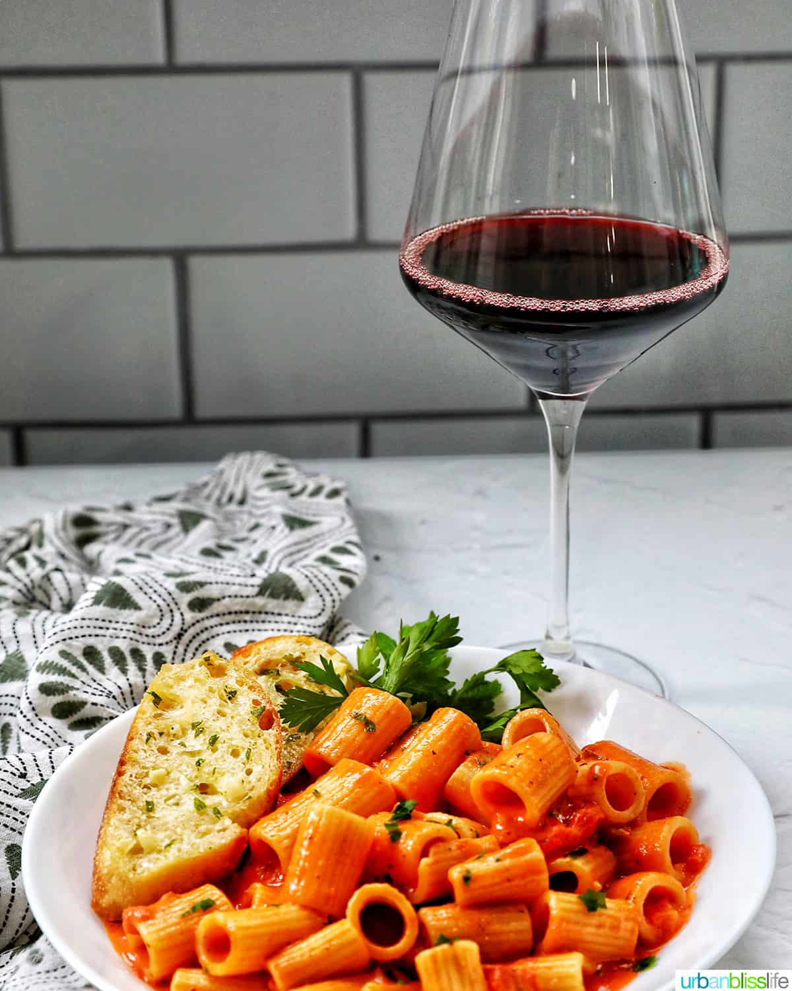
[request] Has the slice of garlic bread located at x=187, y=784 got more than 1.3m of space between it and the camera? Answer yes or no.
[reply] no
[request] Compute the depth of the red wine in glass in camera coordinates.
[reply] 0.622m
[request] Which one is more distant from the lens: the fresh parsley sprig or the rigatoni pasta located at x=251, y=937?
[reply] the fresh parsley sprig
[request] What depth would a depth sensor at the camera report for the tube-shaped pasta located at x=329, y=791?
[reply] 0.577m
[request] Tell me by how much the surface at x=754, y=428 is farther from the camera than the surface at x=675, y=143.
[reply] 0.336m
